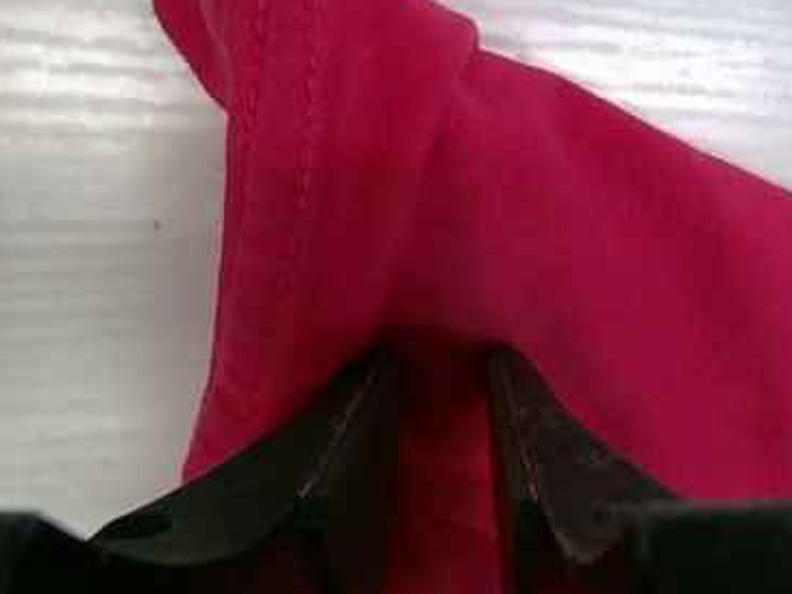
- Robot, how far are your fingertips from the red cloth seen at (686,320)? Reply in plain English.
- Looks like 4.5 centimeters.
